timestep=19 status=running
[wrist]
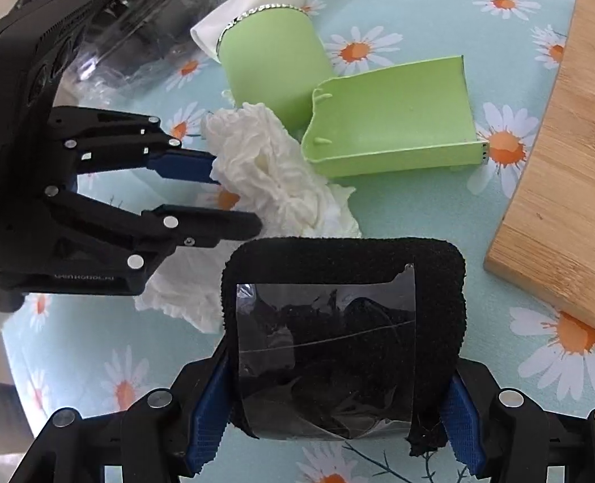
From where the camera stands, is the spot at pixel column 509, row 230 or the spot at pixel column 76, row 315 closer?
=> Going with the spot at pixel column 509, row 230.
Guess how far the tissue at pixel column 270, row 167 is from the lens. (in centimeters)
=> Roughly 16.1 cm from the viewpoint.
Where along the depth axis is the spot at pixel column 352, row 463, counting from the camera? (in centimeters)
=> I'd estimate 13.2 cm.
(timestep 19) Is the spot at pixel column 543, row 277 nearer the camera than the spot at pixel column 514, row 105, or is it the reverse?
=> The spot at pixel column 543, row 277 is in front.
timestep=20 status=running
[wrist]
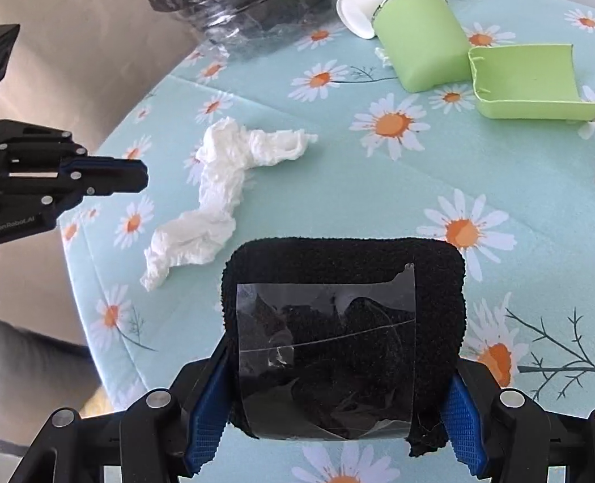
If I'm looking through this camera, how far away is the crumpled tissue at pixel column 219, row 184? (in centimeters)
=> I'd estimate 27.3 cm.
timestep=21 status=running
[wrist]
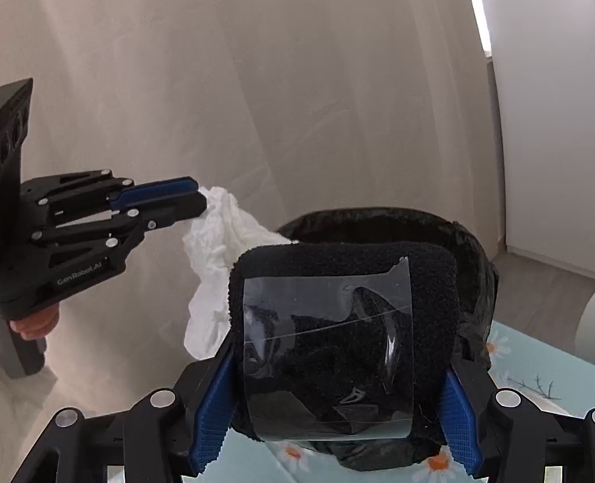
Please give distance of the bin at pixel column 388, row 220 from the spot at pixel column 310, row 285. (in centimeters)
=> ~28.3 cm
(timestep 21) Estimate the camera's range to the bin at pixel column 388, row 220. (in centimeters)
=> 35.8 cm.
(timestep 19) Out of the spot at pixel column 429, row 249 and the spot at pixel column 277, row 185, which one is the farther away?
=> The spot at pixel column 277, row 185, I'd say.
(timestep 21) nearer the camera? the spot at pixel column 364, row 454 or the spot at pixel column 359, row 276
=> the spot at pixel column 359, row 276
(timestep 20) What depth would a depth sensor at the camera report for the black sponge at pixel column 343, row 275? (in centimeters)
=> The black sponge at pixel column 343, row 275 sits about 8.9 cm away.
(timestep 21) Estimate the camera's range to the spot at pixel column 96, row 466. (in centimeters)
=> The spot at pixel column 96, row 466 sits about 6.1 cm away.
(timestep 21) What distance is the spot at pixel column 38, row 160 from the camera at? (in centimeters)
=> 38.2 cm.
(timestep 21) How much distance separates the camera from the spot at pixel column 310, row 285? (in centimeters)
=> The depth is 9.3 cm.
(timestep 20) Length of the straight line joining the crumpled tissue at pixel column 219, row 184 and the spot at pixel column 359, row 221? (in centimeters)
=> ~12.3 cm
